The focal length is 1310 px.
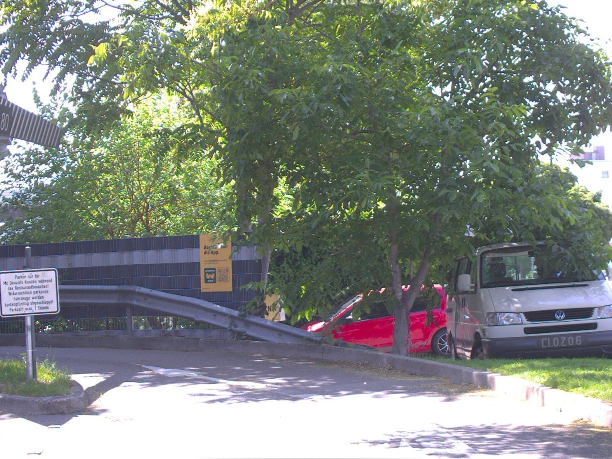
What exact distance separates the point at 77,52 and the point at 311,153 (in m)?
4.59

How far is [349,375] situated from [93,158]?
1316cm

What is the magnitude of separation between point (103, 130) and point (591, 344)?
30.2 ft

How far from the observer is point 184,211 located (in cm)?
2929

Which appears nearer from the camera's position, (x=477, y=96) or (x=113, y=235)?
(x=477, y=96)

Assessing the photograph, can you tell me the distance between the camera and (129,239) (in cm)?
2434

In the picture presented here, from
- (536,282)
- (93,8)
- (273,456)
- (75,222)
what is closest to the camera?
(273,456)

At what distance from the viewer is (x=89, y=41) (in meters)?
20.6

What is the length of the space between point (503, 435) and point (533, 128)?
367 inches

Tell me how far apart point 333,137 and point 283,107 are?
71cm

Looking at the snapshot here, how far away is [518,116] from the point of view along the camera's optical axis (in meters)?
15.5

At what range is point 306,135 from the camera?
18.0m

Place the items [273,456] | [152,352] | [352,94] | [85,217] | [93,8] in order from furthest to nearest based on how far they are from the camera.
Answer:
1. [85,217]
2. [93,8]
3. [152,352]
4. [352,94]
5. [273,456]

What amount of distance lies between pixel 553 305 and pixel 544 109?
2877mm

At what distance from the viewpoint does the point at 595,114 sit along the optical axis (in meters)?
18.2

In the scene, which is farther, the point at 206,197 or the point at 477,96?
the point at 206,197

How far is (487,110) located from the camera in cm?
1866

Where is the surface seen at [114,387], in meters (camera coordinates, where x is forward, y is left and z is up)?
(14.75, 2.16, -1.76)

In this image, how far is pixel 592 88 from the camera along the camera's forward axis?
1889 cm

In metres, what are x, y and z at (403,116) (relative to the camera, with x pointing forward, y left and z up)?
(18.81, -1.40, 1.62)

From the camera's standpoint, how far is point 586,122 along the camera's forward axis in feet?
60.5

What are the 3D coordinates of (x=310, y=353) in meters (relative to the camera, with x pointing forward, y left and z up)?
(16.80, -0.05, -1.58)

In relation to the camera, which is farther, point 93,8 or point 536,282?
point 93,8
